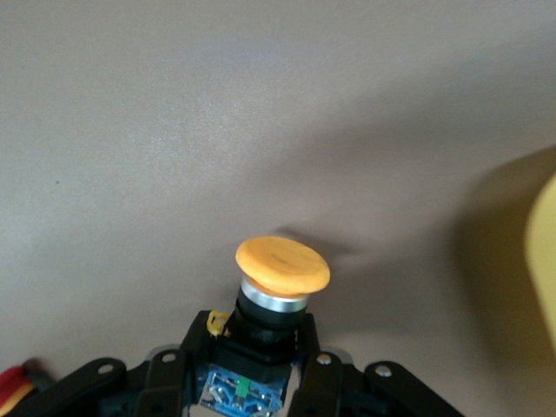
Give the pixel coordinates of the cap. column 282, row 265
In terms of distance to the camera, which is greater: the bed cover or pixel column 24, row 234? I'd need a view that shows the bed cover, and this one doesn't.
